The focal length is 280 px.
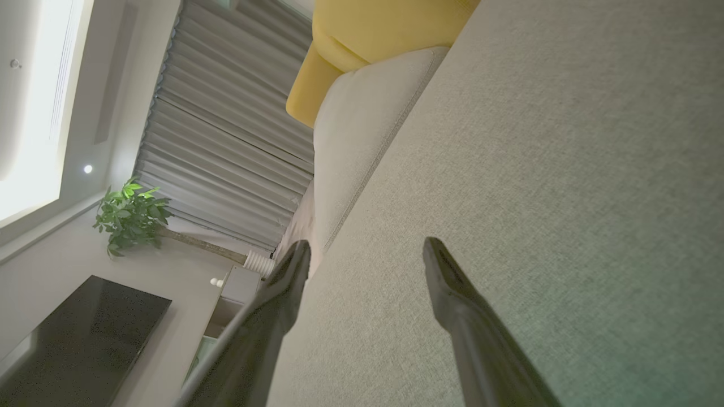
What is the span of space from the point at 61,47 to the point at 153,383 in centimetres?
294.9

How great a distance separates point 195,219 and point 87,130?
154.5 centimetres

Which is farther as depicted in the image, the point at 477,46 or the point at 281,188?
the point at 281,188

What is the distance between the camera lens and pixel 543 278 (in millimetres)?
142

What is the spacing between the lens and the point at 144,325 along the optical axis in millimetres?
2345

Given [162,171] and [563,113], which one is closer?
[563,113]

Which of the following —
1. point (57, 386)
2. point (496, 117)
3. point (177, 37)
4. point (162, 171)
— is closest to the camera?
point (496, 117)

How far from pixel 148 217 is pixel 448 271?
12.406 feet

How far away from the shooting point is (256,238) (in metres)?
4.20

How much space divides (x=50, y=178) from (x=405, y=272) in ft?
13.12

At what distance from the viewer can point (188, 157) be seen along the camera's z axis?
11.747 ft

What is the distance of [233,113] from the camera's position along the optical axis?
135.44 inches

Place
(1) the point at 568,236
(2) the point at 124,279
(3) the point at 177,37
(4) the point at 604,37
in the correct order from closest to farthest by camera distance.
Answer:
(1) the point at 568,236, (4) the point at 604,37, (2) the point at 124,279, (3) the point at 177,37

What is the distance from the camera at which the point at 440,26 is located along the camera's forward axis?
542 mm

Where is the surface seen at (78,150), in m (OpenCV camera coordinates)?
(-3.011, -0.808, 2.841)

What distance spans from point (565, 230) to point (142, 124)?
14.239 feet

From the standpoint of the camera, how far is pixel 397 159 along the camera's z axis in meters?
0.36

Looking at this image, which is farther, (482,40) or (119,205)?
(119,205)

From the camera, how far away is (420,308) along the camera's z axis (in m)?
0.21

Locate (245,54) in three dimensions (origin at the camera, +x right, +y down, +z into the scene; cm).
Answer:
(-135.2, -199.7, 319.3)

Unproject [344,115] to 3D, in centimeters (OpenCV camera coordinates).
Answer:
(-7.0, -42.8, 107.5)

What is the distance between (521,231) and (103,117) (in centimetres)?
424.4

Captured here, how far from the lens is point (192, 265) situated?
3255mm
